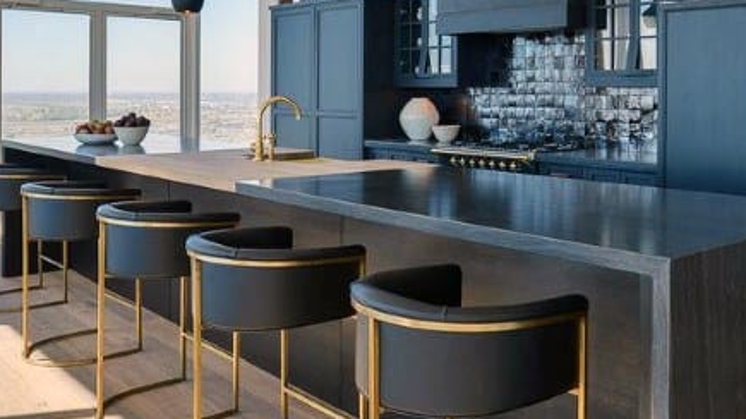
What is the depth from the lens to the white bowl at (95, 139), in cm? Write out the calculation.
Edge pixels: (74, 138), (116, 139)
Real span across the view: about 24.8 cm
Span in pixels = sqrt((116 - 74)^2 + (139 - 138)^2) = 42 px
Focal length: about 820 px
Depth = focal length * real span / span in pixels = 820 * 24.8 / 42 = 484.2 cm
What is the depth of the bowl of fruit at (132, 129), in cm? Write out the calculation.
Edge pixels: (113, 125), (150, 125)
Real span across the view: about 22.8 cm
Span in pixels = 150 - 113 = 37 px
Depth = focal length * real span / span in pixels = 820 * 22.8 / 37 = 505.3 cm
